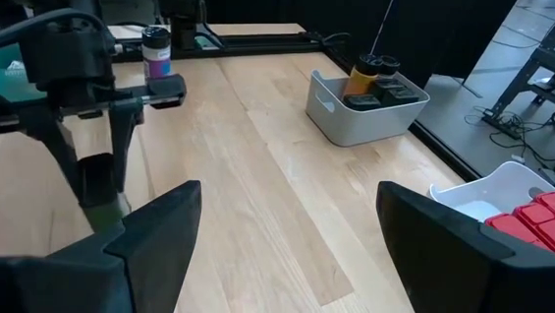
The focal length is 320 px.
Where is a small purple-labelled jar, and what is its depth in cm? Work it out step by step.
Location: (155, 35)
Opposite edges: (142, 52), (170, 52)
Size in the image = 170 − 142 = 28 px
True size ≈ 4.6 cm
Distance = focal length × true size ÷ size in the image = 320 × 4.6 ÷ 28 = 52.6 cm
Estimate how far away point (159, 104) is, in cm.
30.9
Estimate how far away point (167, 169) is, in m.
0.459
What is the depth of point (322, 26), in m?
1.547
